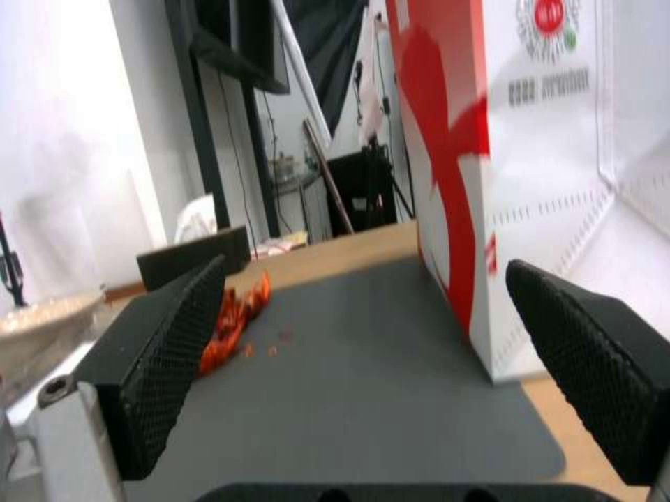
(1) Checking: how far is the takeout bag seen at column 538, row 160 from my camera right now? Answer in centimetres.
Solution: About 22.1 centimetres.
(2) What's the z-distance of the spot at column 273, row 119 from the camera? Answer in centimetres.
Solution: About 273.3 centimetres.
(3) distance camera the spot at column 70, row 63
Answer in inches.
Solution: About 31.5 inches.
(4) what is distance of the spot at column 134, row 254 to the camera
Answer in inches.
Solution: About 33.6 inches.
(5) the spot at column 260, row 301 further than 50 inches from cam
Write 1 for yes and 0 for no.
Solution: 0
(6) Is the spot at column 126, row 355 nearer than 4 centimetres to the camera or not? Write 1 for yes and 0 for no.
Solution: 0
